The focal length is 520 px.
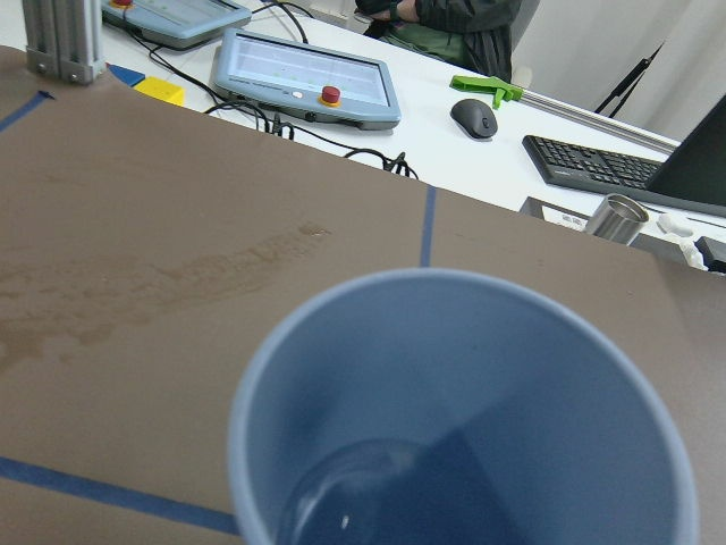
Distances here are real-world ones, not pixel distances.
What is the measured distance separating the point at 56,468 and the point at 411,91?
88.9cm

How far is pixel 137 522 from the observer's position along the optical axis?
271 mm

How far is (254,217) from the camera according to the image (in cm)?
46.7

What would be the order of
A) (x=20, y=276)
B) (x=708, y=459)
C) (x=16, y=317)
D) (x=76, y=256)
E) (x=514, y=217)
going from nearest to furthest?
(x=16, y=317) < (x=20, y=276) < (x=76, y=256) < (x=708, y=459) < (x=514, y=217)

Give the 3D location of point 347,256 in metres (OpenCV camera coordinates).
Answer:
(-0.015, -0.013, 0.466)

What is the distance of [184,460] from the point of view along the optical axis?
0.983ft

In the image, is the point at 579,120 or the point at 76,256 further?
the point at 579,120

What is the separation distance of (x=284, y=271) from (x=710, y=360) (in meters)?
0.414

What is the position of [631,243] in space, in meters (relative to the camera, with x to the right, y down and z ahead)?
(0.345, -0.035, 0.677)

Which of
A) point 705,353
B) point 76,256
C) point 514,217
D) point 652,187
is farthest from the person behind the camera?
point 652,187

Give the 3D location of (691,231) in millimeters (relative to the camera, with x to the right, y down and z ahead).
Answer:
(551, -67, 883)

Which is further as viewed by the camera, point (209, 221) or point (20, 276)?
point (209, 221)

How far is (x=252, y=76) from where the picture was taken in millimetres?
810

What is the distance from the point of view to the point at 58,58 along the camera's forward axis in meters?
0.510

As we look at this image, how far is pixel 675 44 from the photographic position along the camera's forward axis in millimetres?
2021

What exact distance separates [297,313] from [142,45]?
0.840 meters

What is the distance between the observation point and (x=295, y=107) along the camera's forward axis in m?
0.786

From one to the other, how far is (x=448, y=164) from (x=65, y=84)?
21.21 inches

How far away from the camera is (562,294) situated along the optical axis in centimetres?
51.1

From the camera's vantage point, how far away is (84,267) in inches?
14.85

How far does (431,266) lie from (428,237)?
0.133ft

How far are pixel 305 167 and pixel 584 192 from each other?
0.566m
